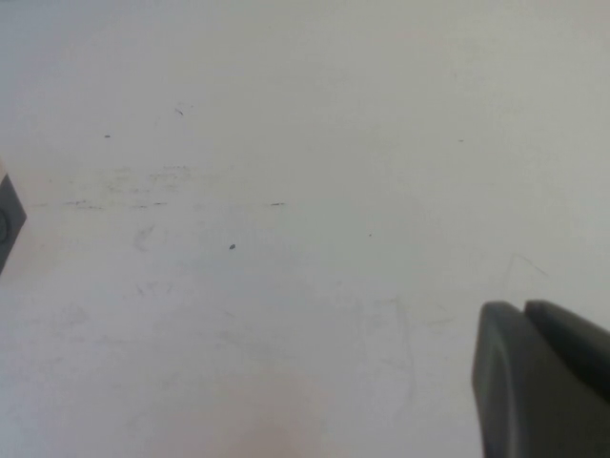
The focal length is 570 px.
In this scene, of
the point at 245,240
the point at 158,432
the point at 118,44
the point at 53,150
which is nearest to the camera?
the point at 158,432

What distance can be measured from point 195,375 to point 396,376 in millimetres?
96

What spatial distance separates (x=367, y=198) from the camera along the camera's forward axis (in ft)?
1.227

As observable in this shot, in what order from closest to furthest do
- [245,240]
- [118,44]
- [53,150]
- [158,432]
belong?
[158,432], [245,240], [53,150], [118,44]

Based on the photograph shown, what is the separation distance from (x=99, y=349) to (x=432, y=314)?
172mm

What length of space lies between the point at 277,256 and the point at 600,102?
0.914 ft

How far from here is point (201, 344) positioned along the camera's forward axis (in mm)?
294

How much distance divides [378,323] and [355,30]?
341mm

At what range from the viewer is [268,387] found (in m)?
0.270

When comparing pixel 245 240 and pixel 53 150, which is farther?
pixel 53 150

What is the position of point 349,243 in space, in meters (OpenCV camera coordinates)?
(0.031, 0.005, 0.344)

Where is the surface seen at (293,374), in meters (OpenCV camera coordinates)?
(-0.002, 0.066, 0.275)

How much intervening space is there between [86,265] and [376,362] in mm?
184

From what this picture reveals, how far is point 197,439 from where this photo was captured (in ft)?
0.828

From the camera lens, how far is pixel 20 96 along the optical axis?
0.501 m

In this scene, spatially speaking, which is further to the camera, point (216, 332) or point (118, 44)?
point (118, 44)

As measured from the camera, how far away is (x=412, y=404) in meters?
0.255

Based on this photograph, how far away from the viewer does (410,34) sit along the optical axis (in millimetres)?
525

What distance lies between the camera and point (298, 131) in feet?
1.434

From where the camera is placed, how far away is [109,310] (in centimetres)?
31.9

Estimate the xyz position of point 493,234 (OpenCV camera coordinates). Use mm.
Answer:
(115, -1, 339)

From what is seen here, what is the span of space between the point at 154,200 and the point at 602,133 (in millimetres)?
314
